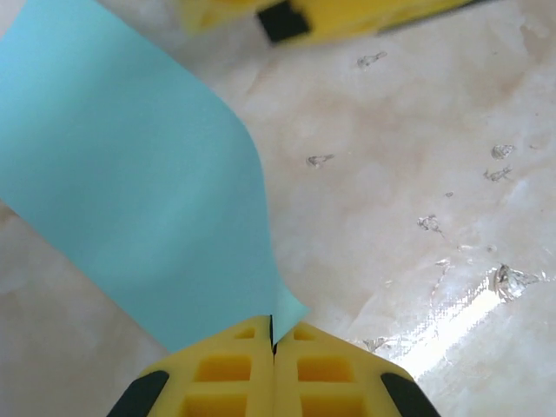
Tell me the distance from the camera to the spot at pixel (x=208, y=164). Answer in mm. Roughly 151 millimeters.
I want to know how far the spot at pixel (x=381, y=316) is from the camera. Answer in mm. Roughly 143 millimeters.
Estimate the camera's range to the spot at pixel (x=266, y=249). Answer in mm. Roughly 147 millimeters.
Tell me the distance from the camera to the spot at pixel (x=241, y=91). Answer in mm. Roughly 156 millimeters.
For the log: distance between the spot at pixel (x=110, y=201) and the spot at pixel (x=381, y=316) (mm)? Roughly 126 millimeters.
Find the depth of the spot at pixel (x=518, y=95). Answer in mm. Roughly 153 millimeters.
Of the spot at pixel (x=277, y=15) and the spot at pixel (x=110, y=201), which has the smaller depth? The spot at pixel (x=277, y=15).
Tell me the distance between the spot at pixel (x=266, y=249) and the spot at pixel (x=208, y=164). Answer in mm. Roughly 45 millimeters.
